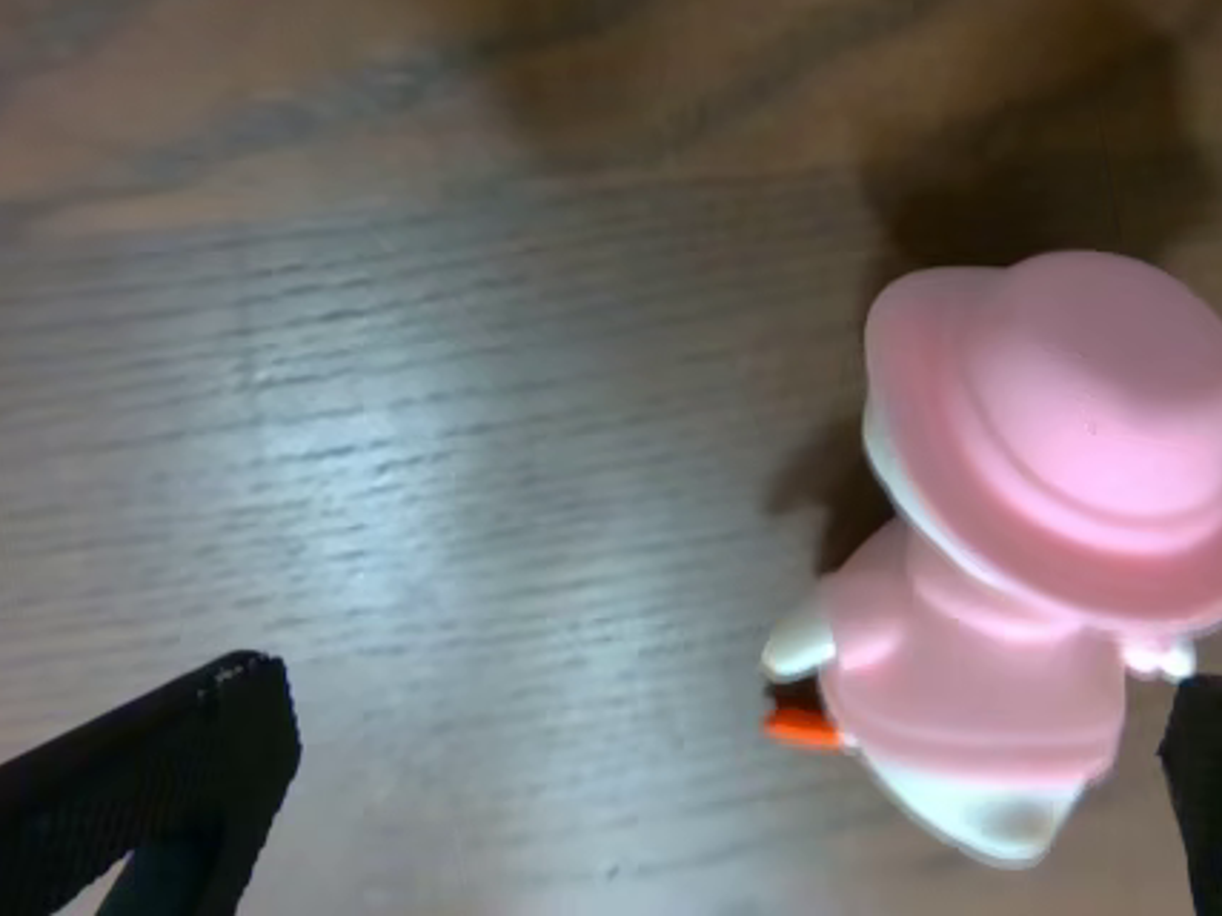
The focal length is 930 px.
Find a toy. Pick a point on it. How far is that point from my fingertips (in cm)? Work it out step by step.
Where the fingertips would meet: pixel (719, 738), depth: about 9.5 cm
Toy: pixel (1077, 419), depth: about 11.8 cm
Ahead = object depth - fingertip depth = 11.8 - 9.5 = 2.3 cm
Right of the fingertips: about 4.6 cm
Down from the fingertips: about -3.2 cm
Straight-line distance = sqrt(ahead^2 + right^2 + down^2) = sqrt(2.3^2 + 4.6^2 + (-3.2)^2) = 6.1 cm
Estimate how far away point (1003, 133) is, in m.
0.151
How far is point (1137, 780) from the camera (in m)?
0.223
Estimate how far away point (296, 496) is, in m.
0.168
